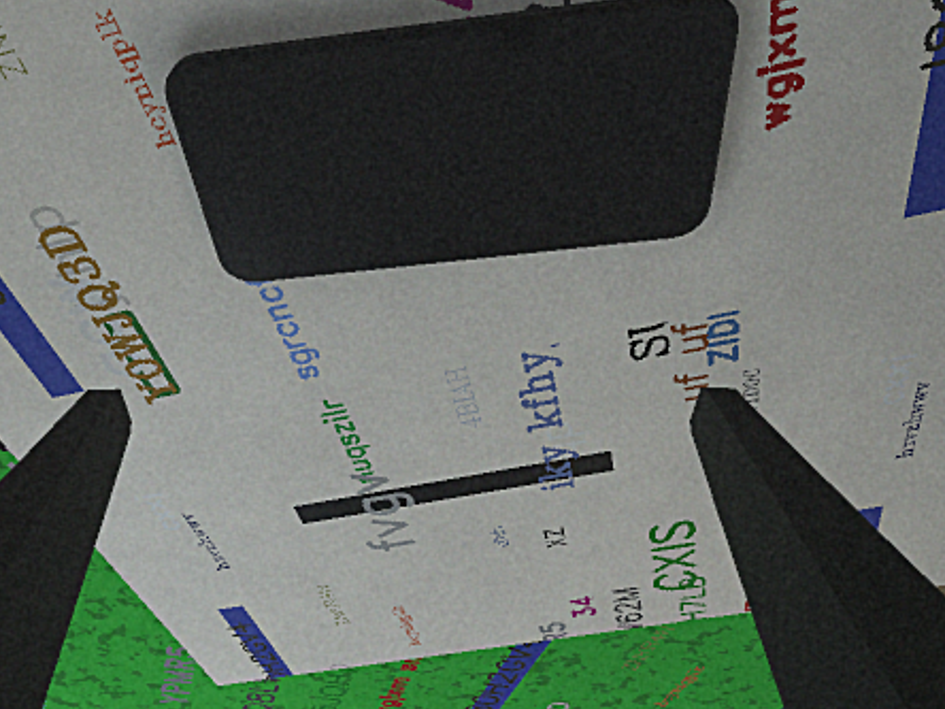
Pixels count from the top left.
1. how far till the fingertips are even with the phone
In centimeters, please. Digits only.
10.4
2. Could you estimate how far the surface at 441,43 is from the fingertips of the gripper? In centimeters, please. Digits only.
10.9
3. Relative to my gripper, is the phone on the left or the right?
right
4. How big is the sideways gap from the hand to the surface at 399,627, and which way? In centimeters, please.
0.1 to the left
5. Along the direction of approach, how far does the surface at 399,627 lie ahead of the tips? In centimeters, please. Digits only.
10.9
